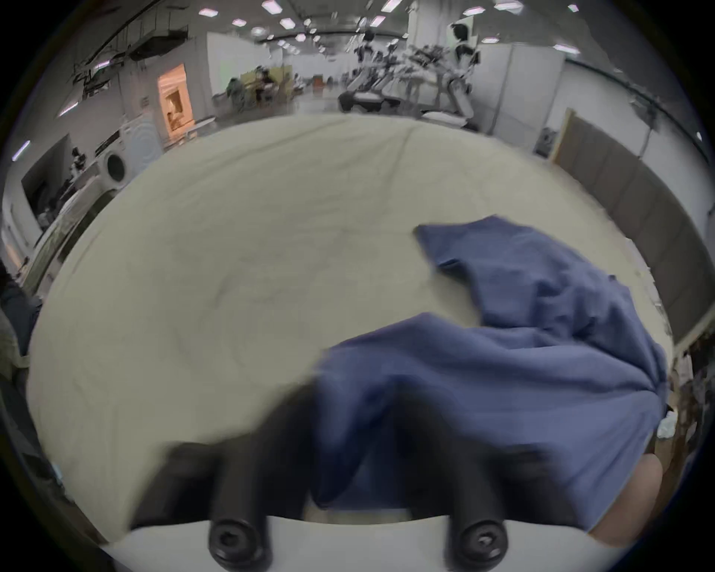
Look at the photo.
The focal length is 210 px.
[request] Find the depth of pixel 287,202.
[reply] 8.7 in.
[request] From where this photo was taken, how far away is pixel 334,300?
[reply] 5.9 in.
[request] I'd like the distance from the camera to pixel 280,122.
[reply] 21.4 in.
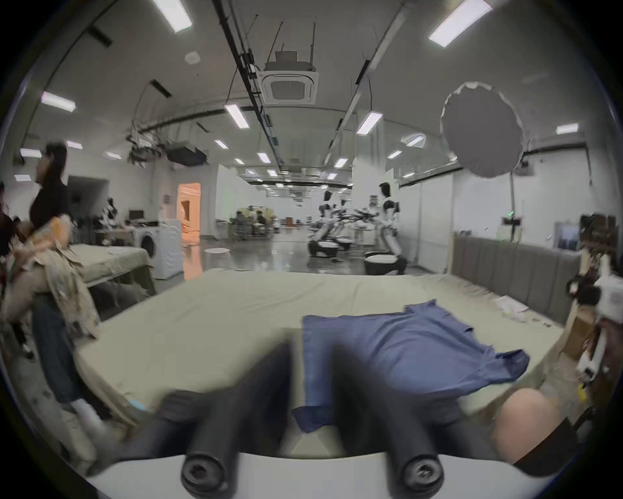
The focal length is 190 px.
[request] Find the depth of pixel 221,366.
[reply] 14.9 in.
[request] From where this photo was taken, how far away is pixel 286,109?
[reply] 234.4 in.
[request] I'd like the distance from the camera to pixel 203,217.
[reply] 267.4 in.
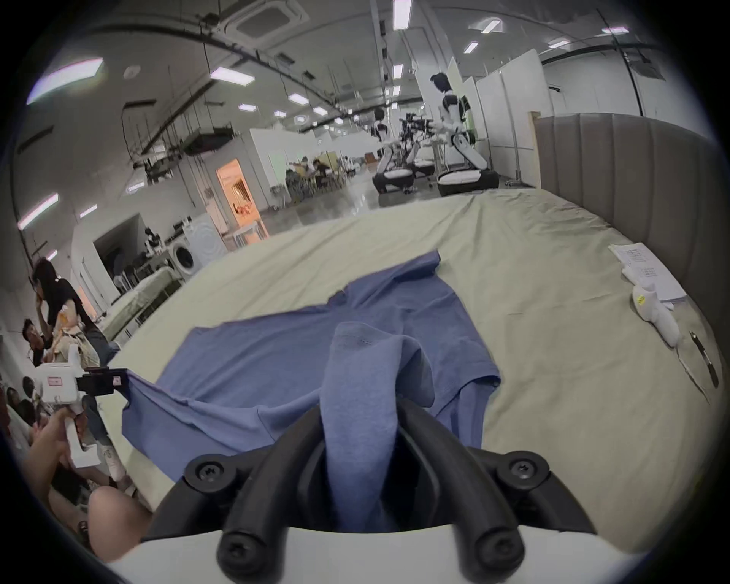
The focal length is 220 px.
[request] Find the depth of pixel 239,233.
[reply] 79.2 in.
[request] From where this photo was taken, how far away is pixel 308,138?
[reply] 260.7 in.
[request] I'd like the distance from the camera to pixel 294,177.
[reply] 247.3 in.
